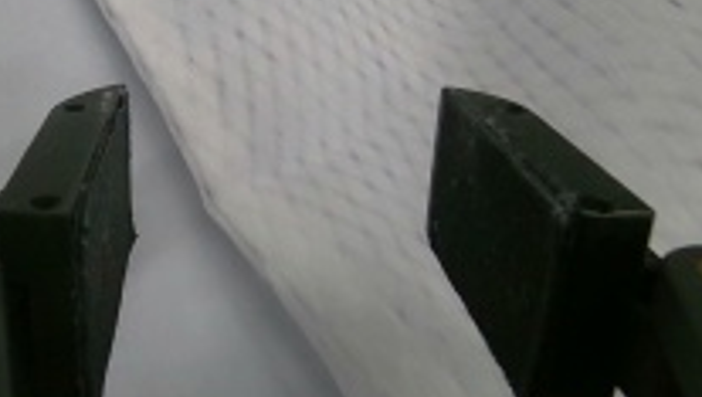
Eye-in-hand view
In this image, the depth of the spot at (364, 327) is roughly 14 centimetres.
The depth at the spot at (357, 273) is 14 centimetres.
The spot at (222, 320) has a depth from the camera of 13 centimetres.
The photo places the spot at (195, 324) at a depth of 13 centimetres.
In the comparison between the spot at (178, 208) and the spot at (462, 147), the closer to the camera is the spot at (462, 147).
From the lens, the spot at (293, 371) is about 14 centimetres away.
The spot at (462, 147) and the spot at (195, 324) are 6 centimetres apart.
